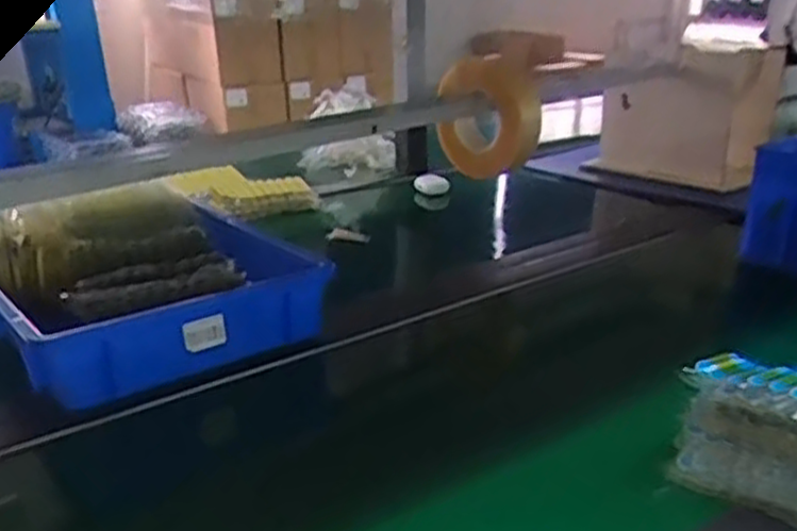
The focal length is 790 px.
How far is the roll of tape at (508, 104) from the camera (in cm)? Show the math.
Opposite edges: (487, 56), (487, 179)
Real span ≈ 16.7 cm
Span in the image = 179 − 56 = 123 px
Depth = focal length × real span ÷ span in the image = 790 × 16.7 ÷ 123 = 107.3 cm
